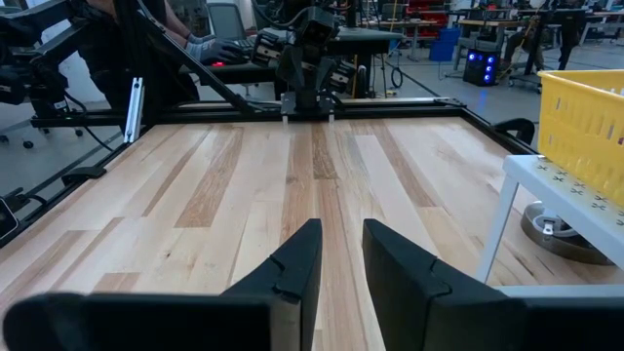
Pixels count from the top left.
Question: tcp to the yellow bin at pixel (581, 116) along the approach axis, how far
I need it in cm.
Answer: 9.5 cm along the approach axis.

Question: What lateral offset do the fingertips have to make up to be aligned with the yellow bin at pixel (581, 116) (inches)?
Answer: Around 6.0 in to the right.

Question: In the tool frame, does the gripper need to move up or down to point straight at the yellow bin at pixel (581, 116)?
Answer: Move up.

